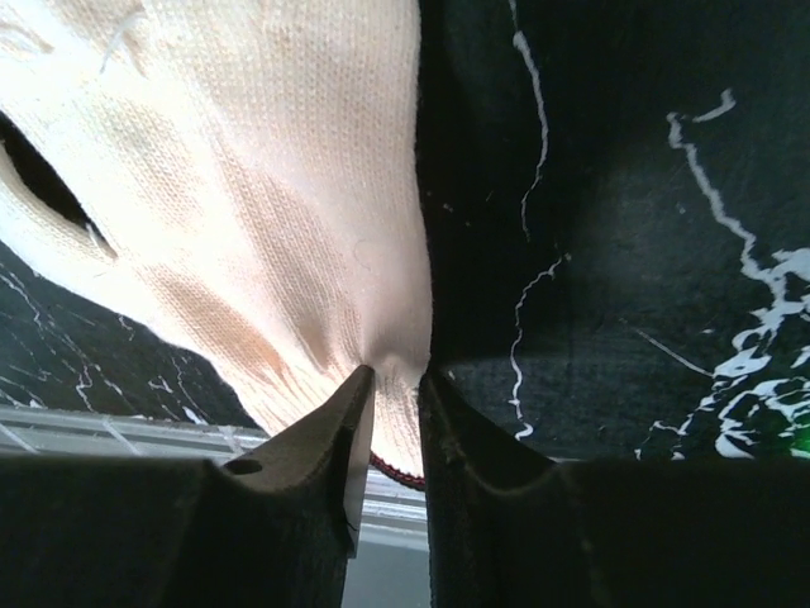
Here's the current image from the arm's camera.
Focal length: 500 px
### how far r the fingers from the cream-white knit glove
approx. 7.9 cm

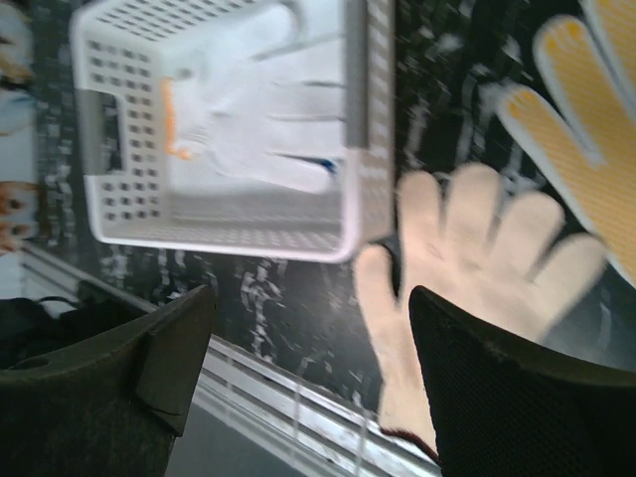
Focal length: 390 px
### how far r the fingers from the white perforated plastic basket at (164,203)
approx. 33.2 cm

